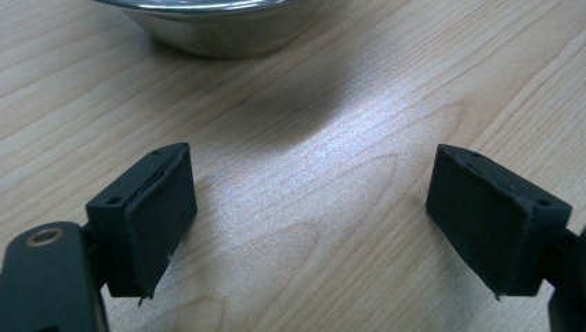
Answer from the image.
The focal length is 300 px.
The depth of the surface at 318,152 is 115 millimetres.
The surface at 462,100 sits 126 millimetres from the camera.
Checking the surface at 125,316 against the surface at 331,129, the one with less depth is the surface at 125,316.
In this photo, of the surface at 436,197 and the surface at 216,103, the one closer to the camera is the surface at 436,197.
